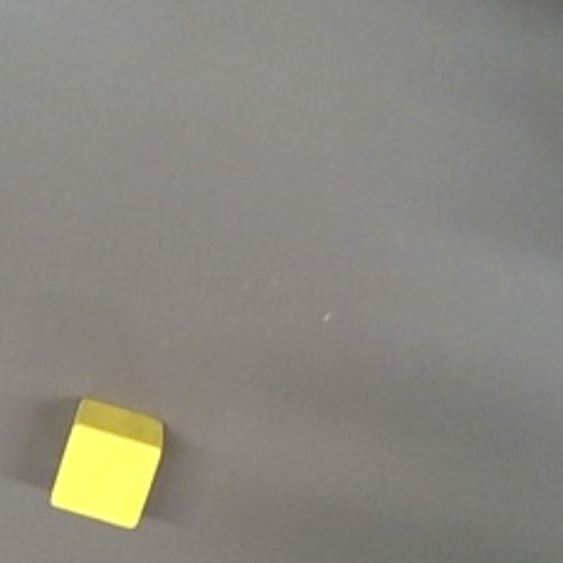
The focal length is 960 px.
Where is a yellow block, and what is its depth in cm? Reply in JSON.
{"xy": [114, 443], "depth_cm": 52.1}
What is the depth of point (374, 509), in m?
0.57
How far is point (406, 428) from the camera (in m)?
0.56
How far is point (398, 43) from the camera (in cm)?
50.8
